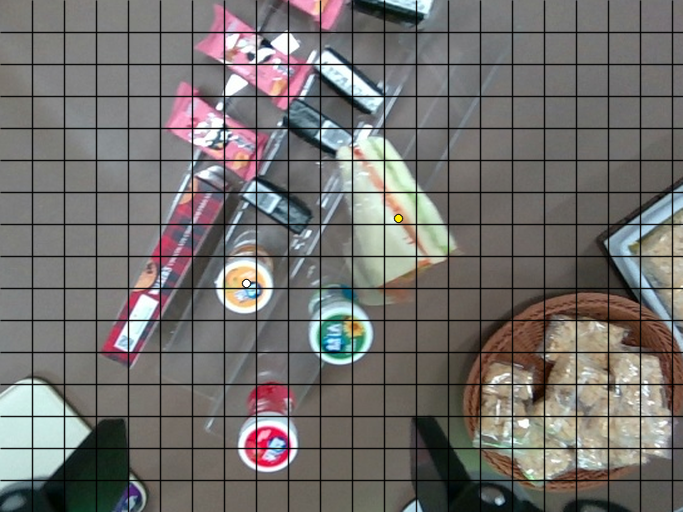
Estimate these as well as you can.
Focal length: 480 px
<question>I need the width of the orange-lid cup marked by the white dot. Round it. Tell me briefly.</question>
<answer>I'd put it at 6 centimeters.</answer>
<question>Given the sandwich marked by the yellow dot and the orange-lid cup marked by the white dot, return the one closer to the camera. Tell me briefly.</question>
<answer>The sandwich is the nearer one.</answer>
